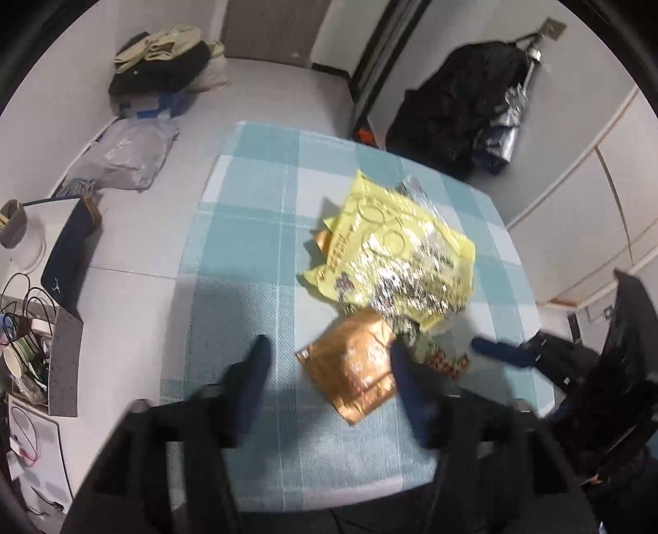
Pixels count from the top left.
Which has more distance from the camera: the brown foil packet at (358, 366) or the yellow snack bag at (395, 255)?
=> The yellow snack bag
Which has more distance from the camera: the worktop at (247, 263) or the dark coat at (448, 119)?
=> The dark coat
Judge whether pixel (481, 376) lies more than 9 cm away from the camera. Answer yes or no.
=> Yes
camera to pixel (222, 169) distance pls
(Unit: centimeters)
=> Around 21 cm
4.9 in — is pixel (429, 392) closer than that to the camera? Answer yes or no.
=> Yes
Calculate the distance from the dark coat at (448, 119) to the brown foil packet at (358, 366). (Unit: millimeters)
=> Around 500 mm
